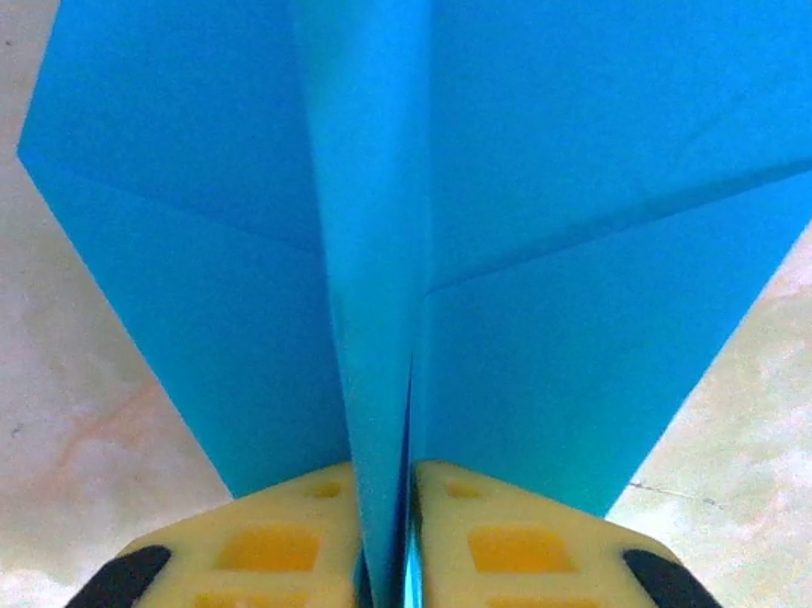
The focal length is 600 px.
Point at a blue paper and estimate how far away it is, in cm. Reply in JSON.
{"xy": [620, 123], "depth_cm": 7.4}
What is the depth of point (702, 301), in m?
0.081
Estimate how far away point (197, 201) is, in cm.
7.6
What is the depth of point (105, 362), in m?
0.090
